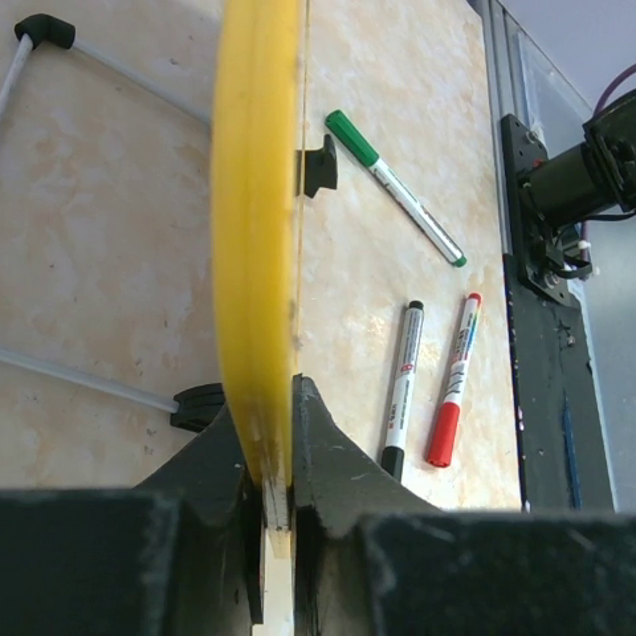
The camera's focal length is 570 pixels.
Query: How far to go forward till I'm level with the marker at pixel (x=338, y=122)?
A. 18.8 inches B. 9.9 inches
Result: B
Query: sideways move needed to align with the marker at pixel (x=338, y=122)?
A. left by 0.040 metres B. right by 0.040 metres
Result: B
